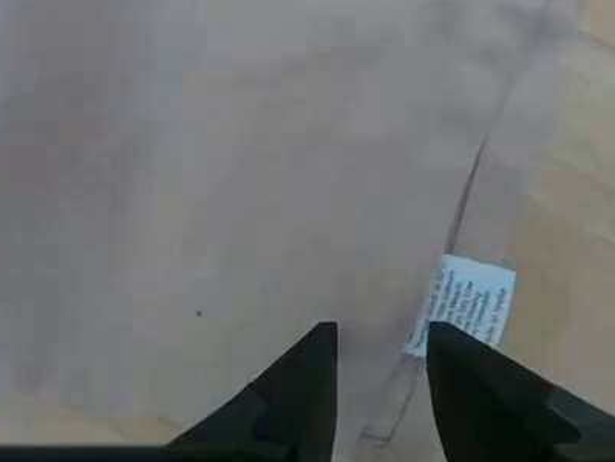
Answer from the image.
The horizontal offset in the image from the tool tip to the white tag at pixel (462, 305) is 0.022 m to the right.
Along the tool axis, the white tag at pixel (462, 305) sits beyond the tool tip by 0.015 m.
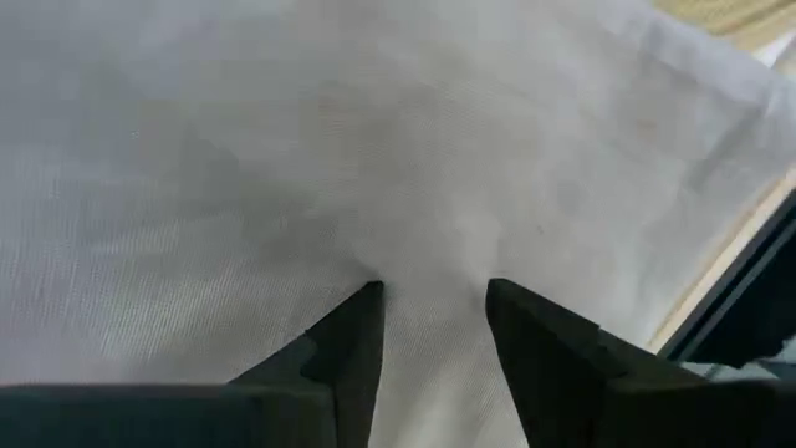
The horizontal offset in the image from the tool tip to the napkin at pixel (311, 162) is 0.031 m to the left.
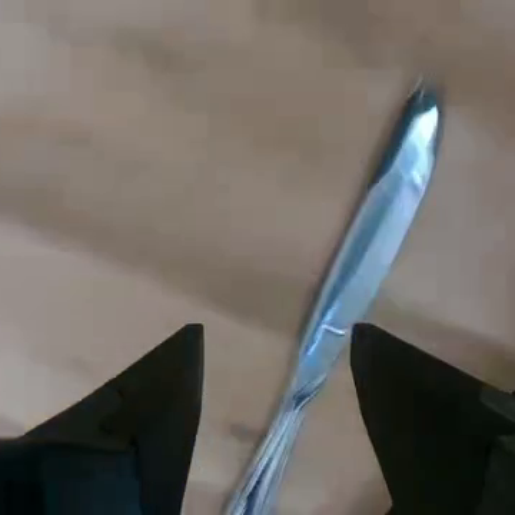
The horizontal offset in the image from the tool tip to the knife at pixel (359, 272) is 0.035 m to the right.
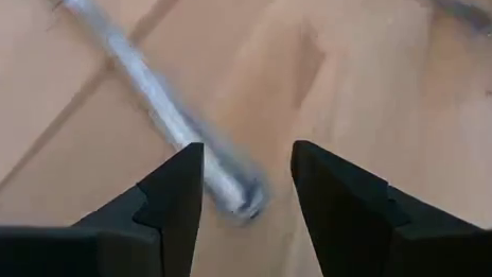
The horizontal offset in the image from the tool tip to the steel fork at pixel (124, 55) is 0.048 m to the left.
